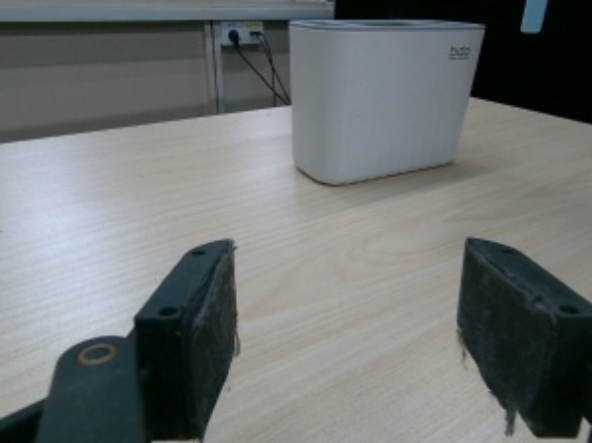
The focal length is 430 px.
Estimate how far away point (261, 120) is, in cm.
50.5
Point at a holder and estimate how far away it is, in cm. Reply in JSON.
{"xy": [382, 98], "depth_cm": 31.1}
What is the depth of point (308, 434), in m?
0.149
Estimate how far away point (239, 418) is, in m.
0.153
